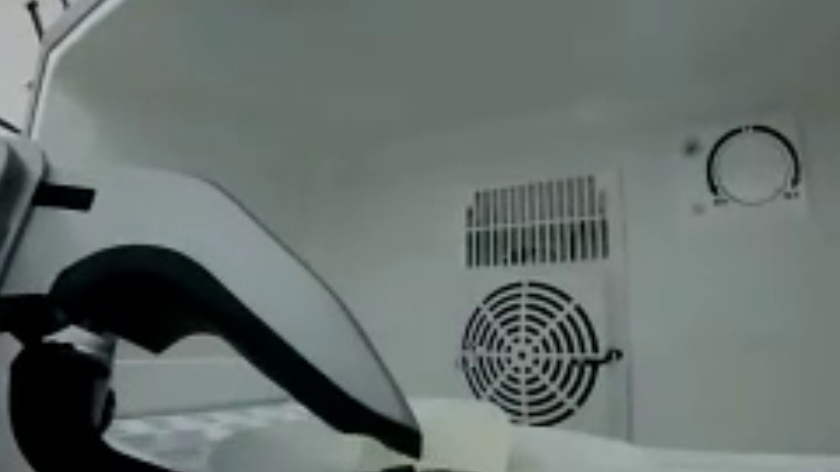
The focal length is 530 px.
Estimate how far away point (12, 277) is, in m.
0.11
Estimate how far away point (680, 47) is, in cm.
21.9
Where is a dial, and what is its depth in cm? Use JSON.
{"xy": [754, 166], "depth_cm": 24.4}
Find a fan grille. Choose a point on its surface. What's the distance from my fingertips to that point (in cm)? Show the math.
Where the fingertips would meet: at (376, 450), depth ≈ 10.7 cm
Fan grille: at (544, 347), depth ≈ 30.1 cm
Ahead = object depth − fingertip depth = 30.1 − 10.7 = 19.4 cm
Right of the fingertips ≈ 8.7 cm
Down from the fingertips ≈ 3.3 cm
Distance = √(ahead² + right² + down²) = √(19.4² + 8.7² + 3.3²) = 21.5 cm
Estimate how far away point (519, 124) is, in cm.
31.6
